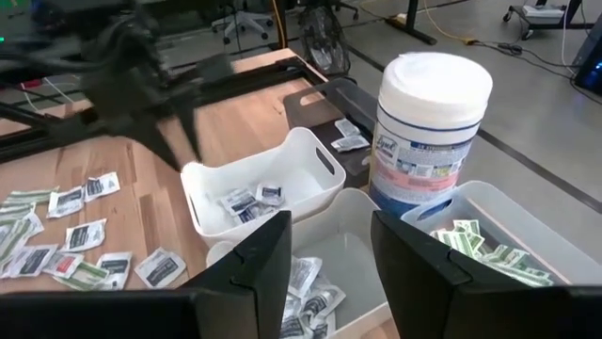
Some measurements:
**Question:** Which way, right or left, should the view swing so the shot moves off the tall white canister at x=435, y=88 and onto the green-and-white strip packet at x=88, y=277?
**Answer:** left

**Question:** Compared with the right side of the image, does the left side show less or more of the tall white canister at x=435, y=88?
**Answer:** less

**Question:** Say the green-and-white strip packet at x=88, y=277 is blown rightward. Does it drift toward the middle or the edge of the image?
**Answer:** the middle

